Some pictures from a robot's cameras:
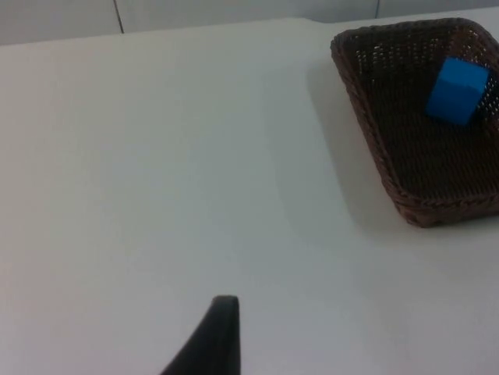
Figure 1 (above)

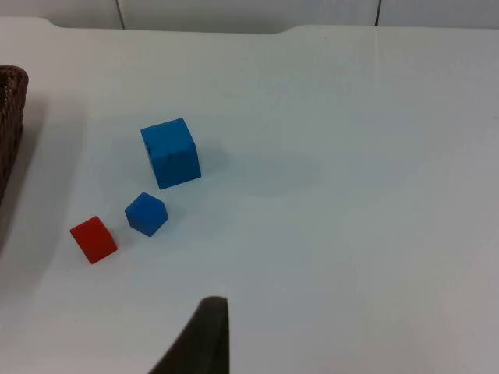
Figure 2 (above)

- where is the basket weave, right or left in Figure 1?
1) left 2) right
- 2
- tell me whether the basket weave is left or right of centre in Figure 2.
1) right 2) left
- 2
